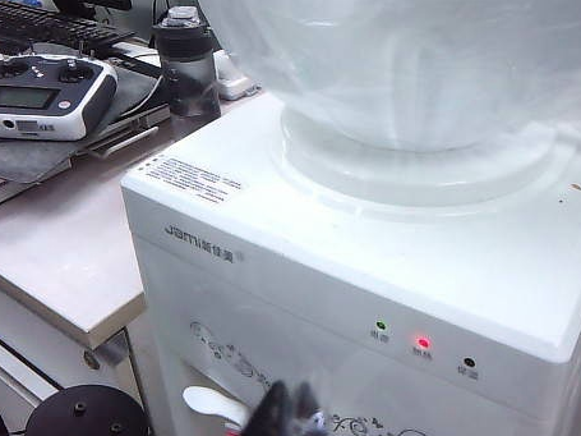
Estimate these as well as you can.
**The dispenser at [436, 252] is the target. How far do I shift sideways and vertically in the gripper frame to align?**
Right: 5.7cm, then down: 12.8cm.

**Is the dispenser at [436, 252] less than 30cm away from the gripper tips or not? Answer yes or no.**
Yes.

